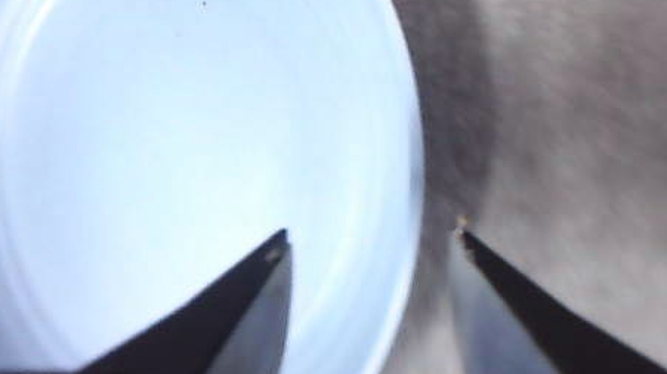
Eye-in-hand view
Input: What's the along-axis gap between the gripper tips and the plate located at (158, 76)? A rough figure will do.
Output: 10cm
Input: Where does the plate sit laterally compared with the fingertips? A rough figure will do.
Output: left 7cm
